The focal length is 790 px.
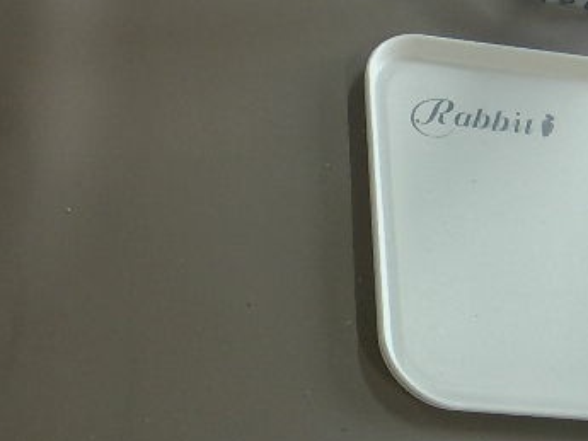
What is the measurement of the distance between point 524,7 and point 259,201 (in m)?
0.232

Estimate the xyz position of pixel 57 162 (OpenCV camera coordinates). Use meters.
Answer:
(-0.120, -0.030, 0.394)

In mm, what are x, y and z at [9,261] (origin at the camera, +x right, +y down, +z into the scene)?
(-134, 19, 364)

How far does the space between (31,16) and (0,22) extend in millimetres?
17

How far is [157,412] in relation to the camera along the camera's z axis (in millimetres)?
347

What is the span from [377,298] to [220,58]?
16.4 centimetres

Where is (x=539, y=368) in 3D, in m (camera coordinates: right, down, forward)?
(0.119, 0.073, 0.399)

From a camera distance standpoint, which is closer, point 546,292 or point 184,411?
point 184,411

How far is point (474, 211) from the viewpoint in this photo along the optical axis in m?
0.436

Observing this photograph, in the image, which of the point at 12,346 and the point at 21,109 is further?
the point at 21,109

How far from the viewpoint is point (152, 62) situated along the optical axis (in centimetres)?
43.8

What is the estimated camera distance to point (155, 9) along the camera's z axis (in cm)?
45.6

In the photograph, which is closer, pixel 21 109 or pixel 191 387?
pixel 191 387

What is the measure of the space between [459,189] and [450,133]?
0.037 metres

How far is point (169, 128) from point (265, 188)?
6.1cm

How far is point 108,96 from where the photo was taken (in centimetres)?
42.0

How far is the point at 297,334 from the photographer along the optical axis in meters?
0.380

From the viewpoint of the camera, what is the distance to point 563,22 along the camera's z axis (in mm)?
520

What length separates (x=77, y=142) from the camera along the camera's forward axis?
0.403m

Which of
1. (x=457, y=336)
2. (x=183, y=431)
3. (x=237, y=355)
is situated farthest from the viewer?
(x=457, y=336)

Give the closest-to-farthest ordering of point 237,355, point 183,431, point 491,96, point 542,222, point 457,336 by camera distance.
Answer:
point 183,431, point 237,355, point 457,336, point 542,222, point 491,96

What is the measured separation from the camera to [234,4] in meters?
0.471

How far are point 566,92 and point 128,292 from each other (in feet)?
0.949
